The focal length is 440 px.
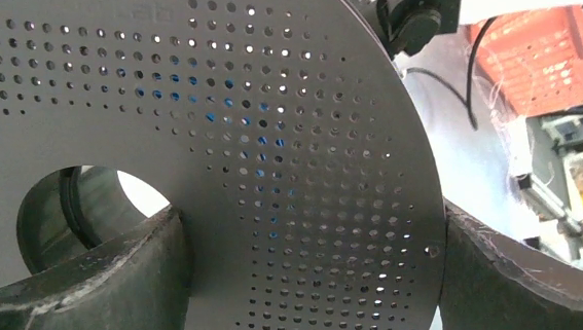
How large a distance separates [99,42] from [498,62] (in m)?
0.797

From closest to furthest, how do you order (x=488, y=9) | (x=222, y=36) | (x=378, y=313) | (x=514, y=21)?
1. (x=222, y=36)
2. (x=378, y=313)
3. (x=488, y=9)
4. (x=514, y=21)

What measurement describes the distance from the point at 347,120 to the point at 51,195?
94 mm

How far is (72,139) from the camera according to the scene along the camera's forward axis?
0.128 meters

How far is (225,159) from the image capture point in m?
0.123

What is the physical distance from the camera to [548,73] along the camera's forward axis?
0.759 m

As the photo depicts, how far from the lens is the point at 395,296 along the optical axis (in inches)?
5.21

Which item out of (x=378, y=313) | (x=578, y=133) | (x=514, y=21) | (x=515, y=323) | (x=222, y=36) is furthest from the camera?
(x=578, y=133)

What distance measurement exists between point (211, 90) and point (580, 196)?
4.832 metres

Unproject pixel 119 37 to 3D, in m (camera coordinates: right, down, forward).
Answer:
(-0.045, -0.033, 0.117)

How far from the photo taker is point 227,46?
0.114m

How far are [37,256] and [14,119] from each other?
0.141 feet

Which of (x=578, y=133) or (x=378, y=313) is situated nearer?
(x=378, y=313)

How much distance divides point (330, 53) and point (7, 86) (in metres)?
0.089

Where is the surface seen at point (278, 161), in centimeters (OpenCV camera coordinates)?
(-0.3, -0.1, 12.2)

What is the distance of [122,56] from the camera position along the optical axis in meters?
0.119

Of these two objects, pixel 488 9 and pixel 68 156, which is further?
pixel 488 9

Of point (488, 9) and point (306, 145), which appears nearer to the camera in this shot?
point (306, 145)

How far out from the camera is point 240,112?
11.8 centimetres

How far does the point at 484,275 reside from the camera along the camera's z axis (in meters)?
0.093

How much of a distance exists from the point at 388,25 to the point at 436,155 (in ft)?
0.738

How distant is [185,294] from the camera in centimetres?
13.0

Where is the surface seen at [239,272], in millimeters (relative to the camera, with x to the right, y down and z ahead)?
(-16, 32, 135)
